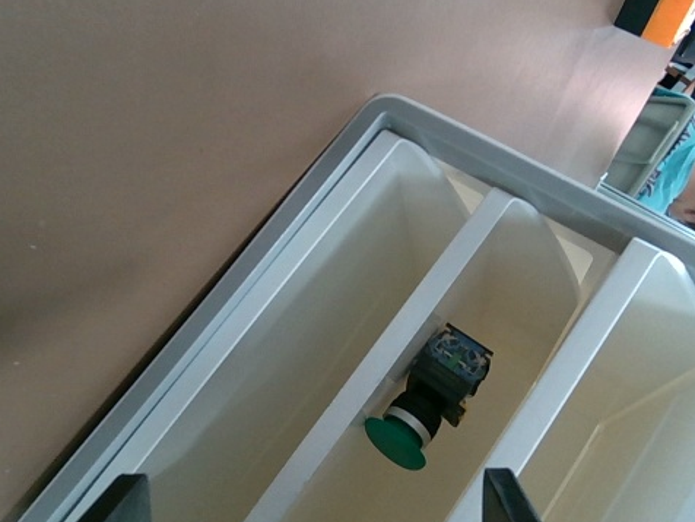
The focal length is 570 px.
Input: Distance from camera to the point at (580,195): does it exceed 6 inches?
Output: Yes.
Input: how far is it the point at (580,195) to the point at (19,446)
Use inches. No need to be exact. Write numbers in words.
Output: Ten inches.
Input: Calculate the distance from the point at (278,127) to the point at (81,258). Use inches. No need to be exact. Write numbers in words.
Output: Four inches.
